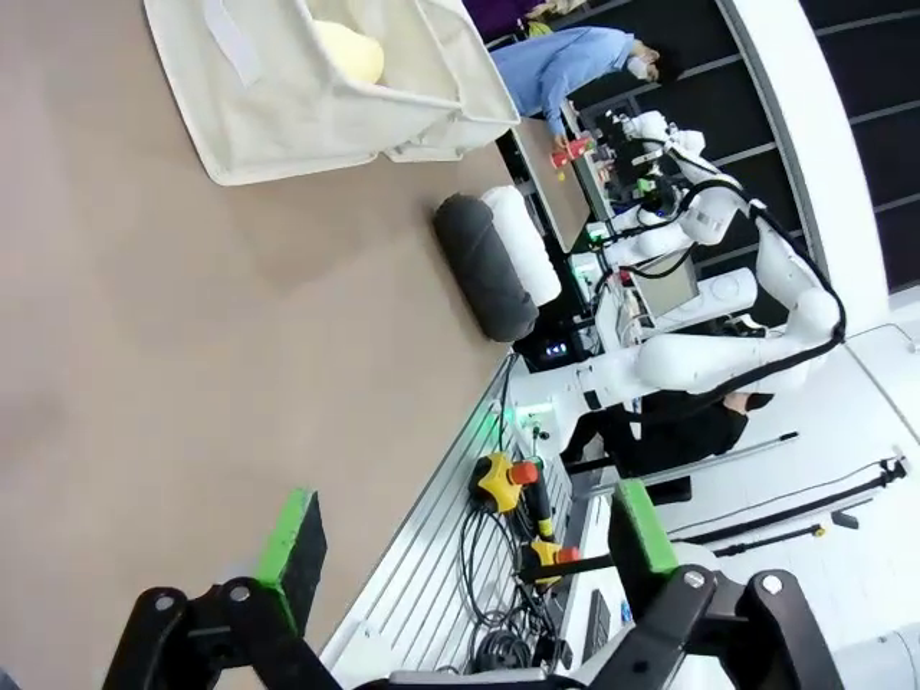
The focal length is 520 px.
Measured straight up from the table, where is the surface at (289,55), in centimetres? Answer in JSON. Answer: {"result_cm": 10.8}
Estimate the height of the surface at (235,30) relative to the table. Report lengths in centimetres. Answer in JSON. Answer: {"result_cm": 8.0}
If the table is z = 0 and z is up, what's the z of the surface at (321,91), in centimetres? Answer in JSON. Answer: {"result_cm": 11.3}
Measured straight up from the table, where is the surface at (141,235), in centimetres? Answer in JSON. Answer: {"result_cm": 0.0}
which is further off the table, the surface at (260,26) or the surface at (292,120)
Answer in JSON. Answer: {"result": "surface at (260,26)"}
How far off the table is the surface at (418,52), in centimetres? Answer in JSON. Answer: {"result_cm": 10.7}
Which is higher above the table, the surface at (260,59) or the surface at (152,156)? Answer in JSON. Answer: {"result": "surface at (260,59)"}
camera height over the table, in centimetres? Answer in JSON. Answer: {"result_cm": 28.1}
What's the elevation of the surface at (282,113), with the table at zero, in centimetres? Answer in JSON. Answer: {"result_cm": 7.6}
